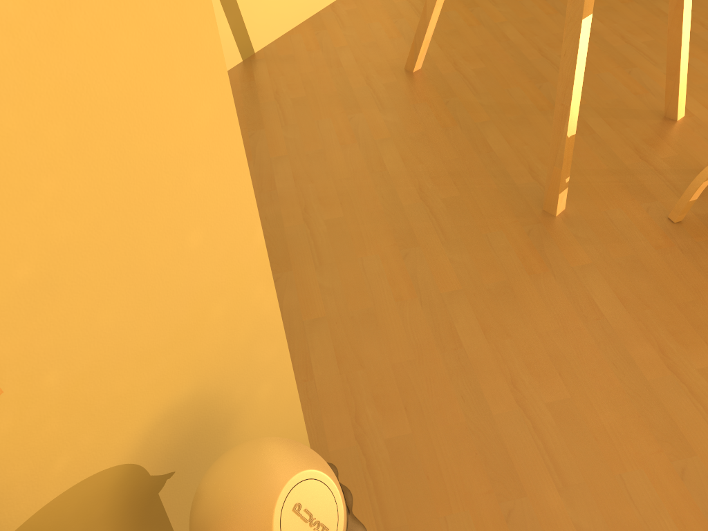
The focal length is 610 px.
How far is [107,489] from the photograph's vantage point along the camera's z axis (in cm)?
84

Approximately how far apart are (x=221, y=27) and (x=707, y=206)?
199 cm

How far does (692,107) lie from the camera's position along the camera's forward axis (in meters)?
2.30

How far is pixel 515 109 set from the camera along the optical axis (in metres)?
2.36

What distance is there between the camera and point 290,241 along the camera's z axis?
74.9 inches

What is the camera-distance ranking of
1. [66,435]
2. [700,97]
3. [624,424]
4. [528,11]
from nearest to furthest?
1. [66,435]
2. [624,424]
3. [700,97]
4. [528,11]

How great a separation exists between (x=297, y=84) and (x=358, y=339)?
141 centimetres

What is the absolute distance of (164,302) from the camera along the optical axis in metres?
0.80

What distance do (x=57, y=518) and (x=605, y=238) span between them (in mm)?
1589

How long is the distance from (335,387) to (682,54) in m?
1.63

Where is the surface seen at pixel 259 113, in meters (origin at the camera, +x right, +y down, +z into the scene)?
(-0.38, -0.61, 2.46)

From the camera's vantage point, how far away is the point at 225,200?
83 cm

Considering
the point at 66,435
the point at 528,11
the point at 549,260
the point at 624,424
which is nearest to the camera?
the point at 66,435

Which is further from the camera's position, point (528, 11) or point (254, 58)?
point (528, 11)

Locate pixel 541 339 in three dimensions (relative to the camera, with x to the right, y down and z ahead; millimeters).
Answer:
(481, 189, 1577)

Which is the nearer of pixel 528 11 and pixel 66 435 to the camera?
pixel 66 435

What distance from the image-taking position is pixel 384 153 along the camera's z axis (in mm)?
2205

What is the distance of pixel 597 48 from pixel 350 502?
2.43 m

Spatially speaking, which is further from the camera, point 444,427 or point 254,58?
point 254,58

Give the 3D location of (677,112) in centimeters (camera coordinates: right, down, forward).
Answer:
(117, -55, 222)

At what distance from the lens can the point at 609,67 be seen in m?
2.55

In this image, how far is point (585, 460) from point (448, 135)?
1303 millimetres

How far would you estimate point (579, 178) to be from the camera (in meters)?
2.04
